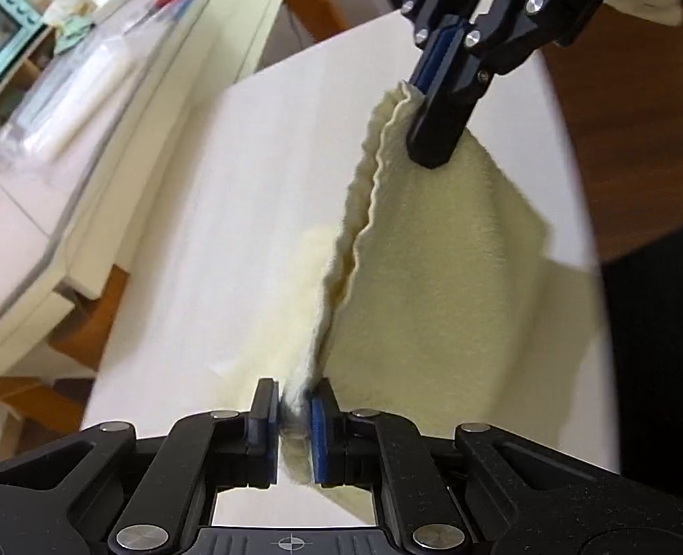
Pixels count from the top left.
Q1. From the camera, how far is the point at (x=89, y=239)? No need to be exact.
A1. 0.38 m

Q2. Tell me if the point at (x=97, y=66) is nearer to the camera than 0.2 m. Answer yes or no.
A2. No

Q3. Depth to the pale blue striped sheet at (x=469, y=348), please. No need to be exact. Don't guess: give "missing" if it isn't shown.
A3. missing

